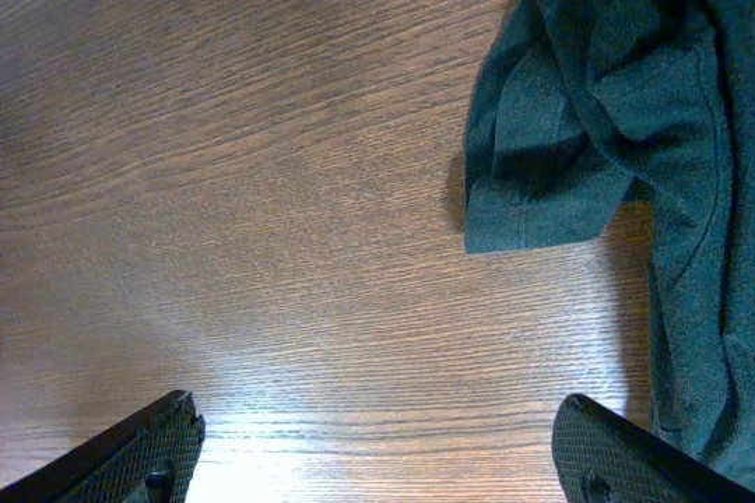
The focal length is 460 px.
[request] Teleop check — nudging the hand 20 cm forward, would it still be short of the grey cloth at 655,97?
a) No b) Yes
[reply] a)
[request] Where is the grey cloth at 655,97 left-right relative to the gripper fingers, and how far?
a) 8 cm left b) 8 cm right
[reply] b)
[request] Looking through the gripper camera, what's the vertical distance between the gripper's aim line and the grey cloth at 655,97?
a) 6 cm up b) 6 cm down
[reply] a)
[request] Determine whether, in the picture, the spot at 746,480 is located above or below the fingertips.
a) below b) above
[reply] a)
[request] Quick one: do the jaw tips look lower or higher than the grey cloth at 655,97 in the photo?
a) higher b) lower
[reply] b)
